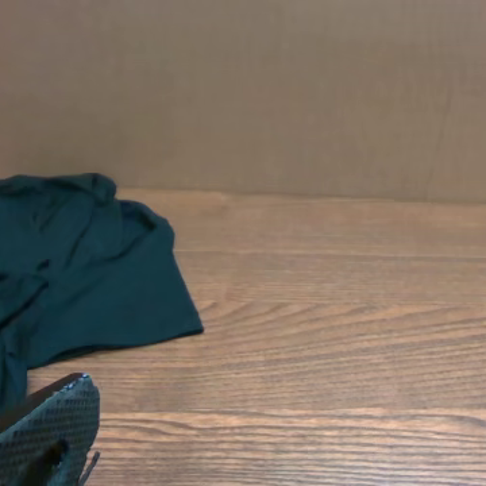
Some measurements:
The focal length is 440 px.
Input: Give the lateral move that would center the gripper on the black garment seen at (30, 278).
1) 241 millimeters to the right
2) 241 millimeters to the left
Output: 2)
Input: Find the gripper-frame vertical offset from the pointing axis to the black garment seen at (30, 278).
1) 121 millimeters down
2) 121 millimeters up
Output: 1)
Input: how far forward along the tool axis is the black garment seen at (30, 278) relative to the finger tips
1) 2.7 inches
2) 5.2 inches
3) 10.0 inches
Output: 3)
